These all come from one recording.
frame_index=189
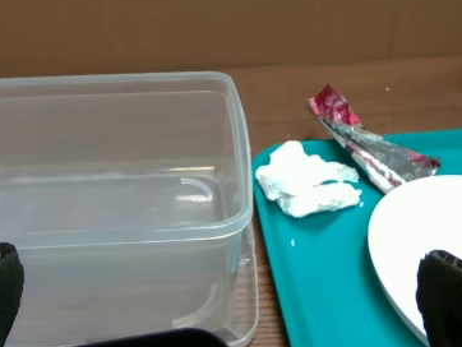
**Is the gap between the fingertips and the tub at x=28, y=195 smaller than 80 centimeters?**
yes

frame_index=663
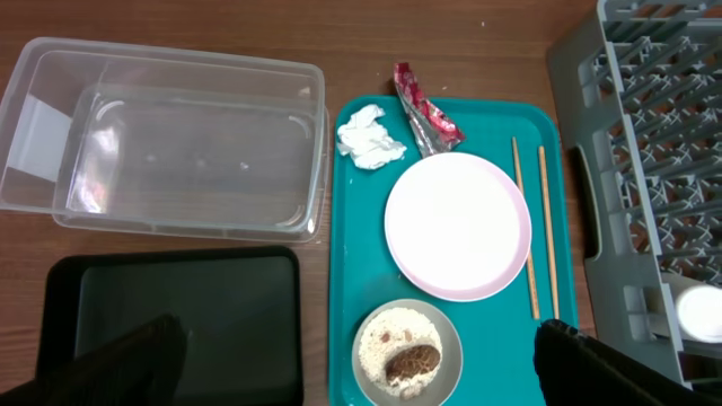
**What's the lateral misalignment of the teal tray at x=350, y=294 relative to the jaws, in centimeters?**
1.4 to the left

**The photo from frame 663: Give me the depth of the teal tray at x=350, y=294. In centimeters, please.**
44.7

